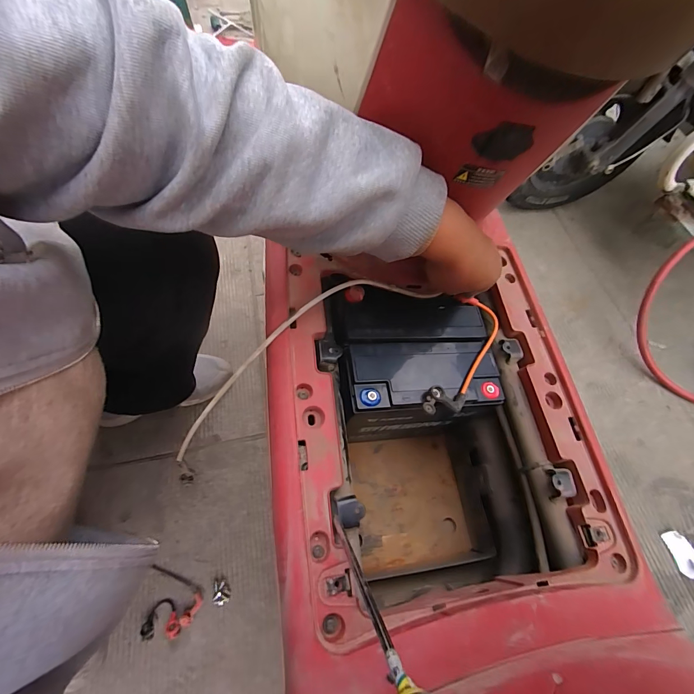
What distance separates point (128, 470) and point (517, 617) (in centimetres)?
59.8

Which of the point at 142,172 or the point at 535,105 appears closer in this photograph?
the point at 142,172

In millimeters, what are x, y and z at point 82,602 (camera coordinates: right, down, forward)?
(-158, 153, 213)

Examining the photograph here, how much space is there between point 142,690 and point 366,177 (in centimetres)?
68.4

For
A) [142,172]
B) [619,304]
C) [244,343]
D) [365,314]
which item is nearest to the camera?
[142,172]

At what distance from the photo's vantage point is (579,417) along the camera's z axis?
385 mm

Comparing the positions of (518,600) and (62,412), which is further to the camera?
(518,600)

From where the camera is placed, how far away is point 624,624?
0.276 metres

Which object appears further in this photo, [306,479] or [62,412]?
[306,479]

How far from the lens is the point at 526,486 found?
38.3cm

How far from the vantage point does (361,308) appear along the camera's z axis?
403 millimetres

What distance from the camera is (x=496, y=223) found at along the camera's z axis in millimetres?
476

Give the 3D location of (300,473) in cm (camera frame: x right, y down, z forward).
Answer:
(-3.9, 10.7, 29.9)

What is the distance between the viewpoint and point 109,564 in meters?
0.230

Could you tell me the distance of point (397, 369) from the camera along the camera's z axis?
377 mm

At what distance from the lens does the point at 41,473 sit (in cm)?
21.8

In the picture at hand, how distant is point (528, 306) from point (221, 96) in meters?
0.397

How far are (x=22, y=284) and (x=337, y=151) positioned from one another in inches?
7.53

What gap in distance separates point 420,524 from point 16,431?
434 millimetres

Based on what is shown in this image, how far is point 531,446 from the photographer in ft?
1.251

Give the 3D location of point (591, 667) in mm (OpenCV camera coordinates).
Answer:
(161, 210, 233)

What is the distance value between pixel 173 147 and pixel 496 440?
0.445 meters

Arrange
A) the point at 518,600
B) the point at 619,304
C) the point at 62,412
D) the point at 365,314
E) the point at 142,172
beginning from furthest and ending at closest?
the point at 619,304 → the point at 365,314 → the point at 518,600 → the point at 62,412 → the point at 142,172
